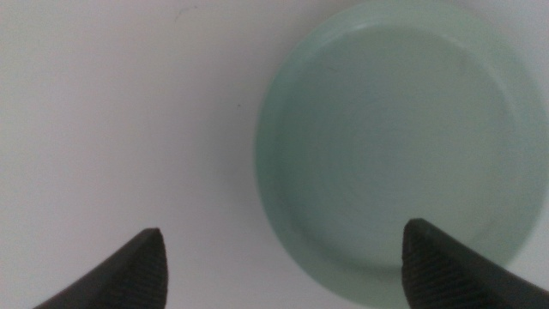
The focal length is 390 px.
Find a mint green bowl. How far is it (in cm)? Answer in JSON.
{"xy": [403, 125], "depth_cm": 24.4}
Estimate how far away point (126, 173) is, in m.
0.230
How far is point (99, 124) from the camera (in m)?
0.227
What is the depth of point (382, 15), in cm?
23.7
